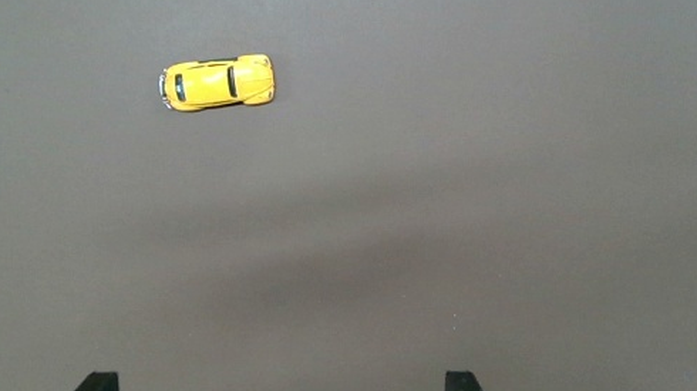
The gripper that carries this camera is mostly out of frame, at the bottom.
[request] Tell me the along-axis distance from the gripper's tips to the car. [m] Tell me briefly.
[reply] About 0.373 m.
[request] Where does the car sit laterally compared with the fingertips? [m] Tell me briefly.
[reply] I'd say 0.111 m left.
